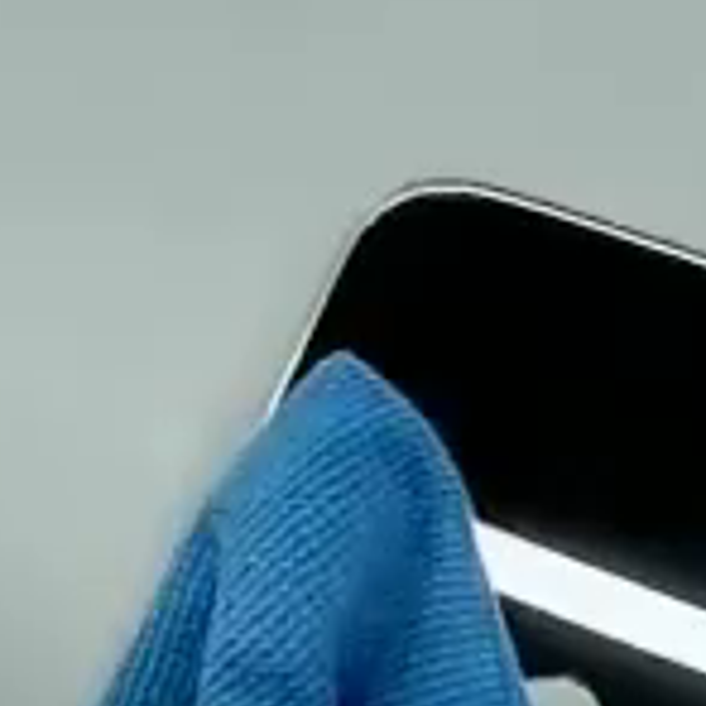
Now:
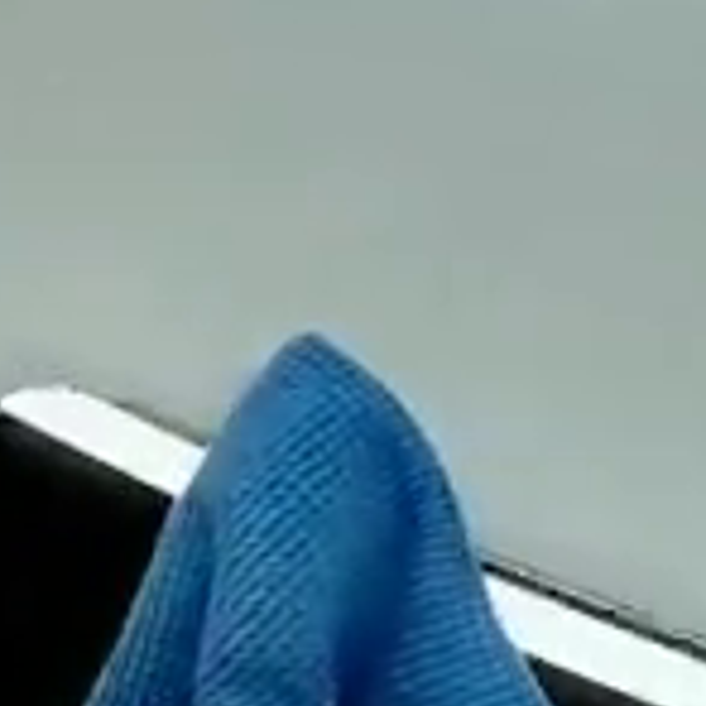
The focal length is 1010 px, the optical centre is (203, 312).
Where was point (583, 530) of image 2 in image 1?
out of view
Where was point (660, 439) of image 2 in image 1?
out of view
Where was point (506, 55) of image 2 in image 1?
out of view
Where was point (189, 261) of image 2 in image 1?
[495, 88]
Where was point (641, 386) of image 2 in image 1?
out of view
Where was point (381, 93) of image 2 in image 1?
out of view
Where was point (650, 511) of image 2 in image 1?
out of view
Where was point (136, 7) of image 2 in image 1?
out of view
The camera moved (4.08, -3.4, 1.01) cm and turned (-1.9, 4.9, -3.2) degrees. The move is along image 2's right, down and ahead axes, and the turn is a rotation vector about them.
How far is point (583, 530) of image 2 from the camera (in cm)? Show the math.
Match in image 1: out of view, so can't triangulate
Estimated depth ~ 13.4 cm
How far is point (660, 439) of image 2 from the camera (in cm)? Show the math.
Match in image 1: out of view, so can't triangulate
Estimated depth ~ 13.7 cm
